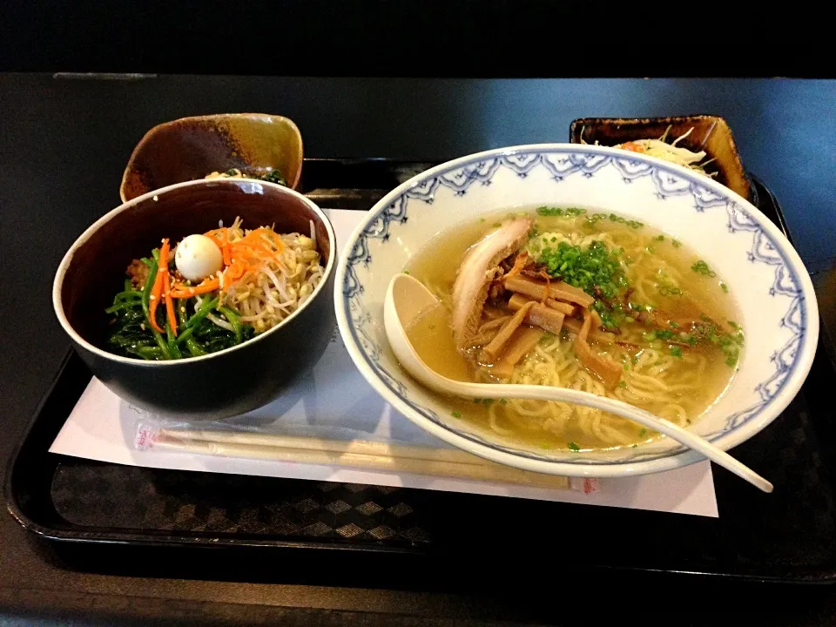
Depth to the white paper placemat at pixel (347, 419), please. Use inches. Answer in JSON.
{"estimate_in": 13.0}
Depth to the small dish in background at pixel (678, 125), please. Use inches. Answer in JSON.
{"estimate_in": 19.1}
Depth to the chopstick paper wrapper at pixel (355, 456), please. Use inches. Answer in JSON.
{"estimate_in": 12.5}
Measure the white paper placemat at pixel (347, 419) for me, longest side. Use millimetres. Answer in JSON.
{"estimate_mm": 301}
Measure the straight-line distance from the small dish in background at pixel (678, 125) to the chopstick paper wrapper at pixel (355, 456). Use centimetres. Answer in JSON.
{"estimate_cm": 33.2}
